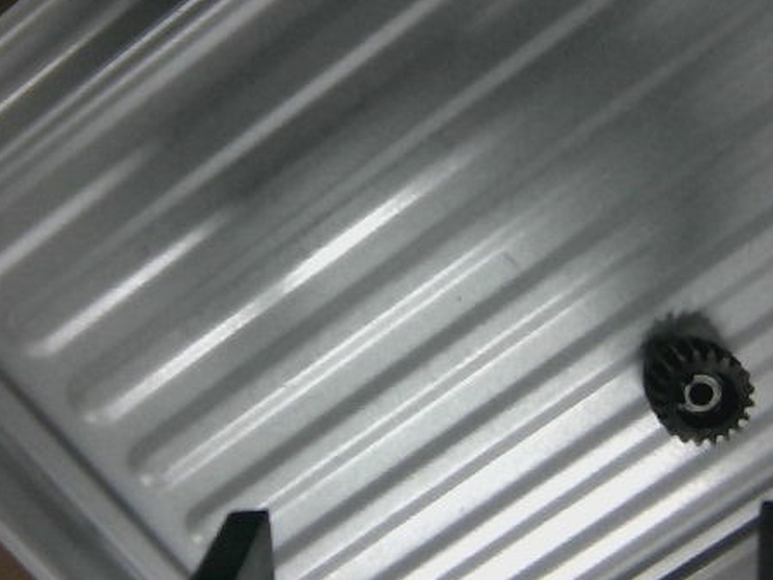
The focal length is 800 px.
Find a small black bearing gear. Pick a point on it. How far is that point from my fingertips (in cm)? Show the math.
Where the fingertips would meet: pixel (511, 529), depth ≈ 16.0 cm
Small black bearing gear: pixel (698, 386), depth ≈ 17.1 cm
Forward = object depth − fingertip depth = 17.1 − 16.0 = 1.1 cm
Right of the fingertips ≈ 4.1 cm
Down from the fingertips ≈ -2.7 cm
Total distance = √(forward² + right² + down²) = √(1.1² + 4.1² + (-2.7)²) = 5.0 cm
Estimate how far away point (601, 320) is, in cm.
17.6
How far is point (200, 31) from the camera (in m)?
0.160
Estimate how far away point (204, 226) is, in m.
0.169
